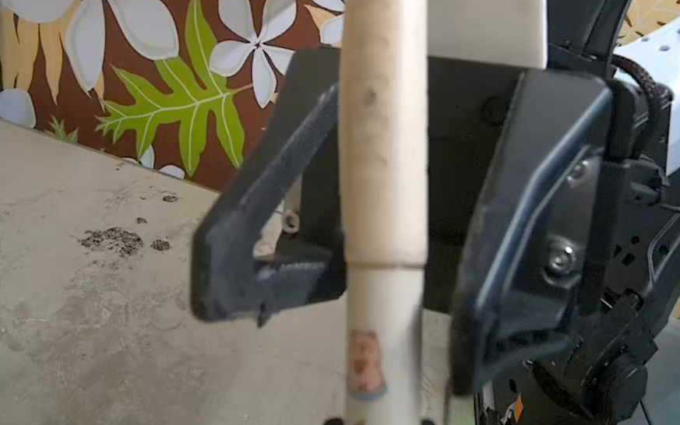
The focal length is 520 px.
Query: From the camera's point of view, is the spot at 213,117 more than 10 in away? (yes/no)
Result: yes
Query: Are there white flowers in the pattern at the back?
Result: Yes, there are.
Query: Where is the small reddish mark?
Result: It is on the lower part of the pale upright stick.
Query: Need the closer of the spot at 186,397 and the spot at 9,138 to the camera.
Result: Of the two, the spot at 186,397 and the spot at 9,138, the one nearest the camera is the spot at 186,397.
Query: From this vantage point, how far off is the point at 381,423?
Result: From the lens, the point at 381,423 is about 3.0 in away.
Query: The spot at 222,21 vs the point at 382,82: is the first one nearer the camera? (yes/no)
Result: no
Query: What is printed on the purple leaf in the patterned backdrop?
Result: The big lobed leaf is green, not purple, and it only shows pale veins.
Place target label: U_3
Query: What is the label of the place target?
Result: U_3
